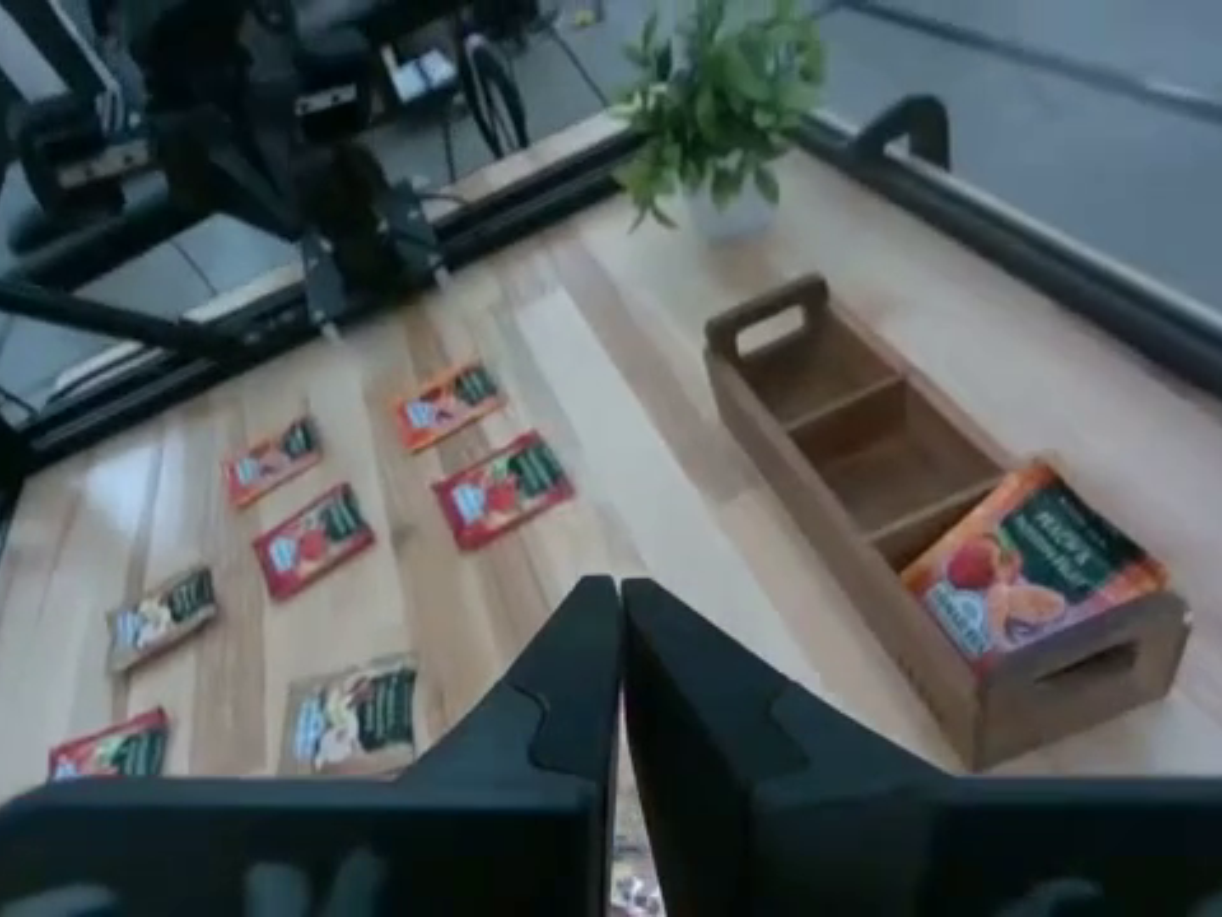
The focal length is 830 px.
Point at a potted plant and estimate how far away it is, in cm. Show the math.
Location: (729, 77)
Edges: (619, 114), (797, 121)
Size in pixels = √((797 - 619)² + (121 - 114)²) = 178 px
Real size ≈ 11.9 cm
Distance = focal length × real size / size in pixels = 830 × 11.9 / 178 = 55.5 cm
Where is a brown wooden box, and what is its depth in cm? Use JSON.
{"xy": [871, 454], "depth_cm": 41.4}
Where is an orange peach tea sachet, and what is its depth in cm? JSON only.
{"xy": [1029, 569], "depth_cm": 30.0}
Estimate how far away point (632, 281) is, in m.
0.62
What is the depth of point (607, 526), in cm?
45.6
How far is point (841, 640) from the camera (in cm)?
36.2
